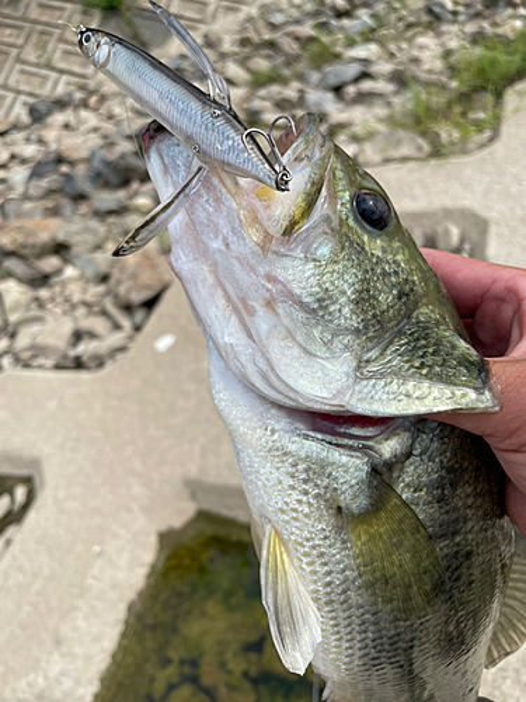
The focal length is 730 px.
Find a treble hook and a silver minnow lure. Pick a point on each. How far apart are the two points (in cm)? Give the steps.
Treble hook: at (275, 153), depth ≈ 24.5 cm
Silver minnow lure: at (183, 107), depth ≈ 23.6 cm
Offset across the image ≈ 3.3 cm
Depth offset = 24.5 - 23.6 = 0.9 cm
Straight-line distance = √(offset across the image² + depth offset²) = √(3.3² + 0.9²) = 3.4 cm
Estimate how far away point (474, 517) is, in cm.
31.8
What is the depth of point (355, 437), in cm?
29.8
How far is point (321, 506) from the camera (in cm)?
30.0
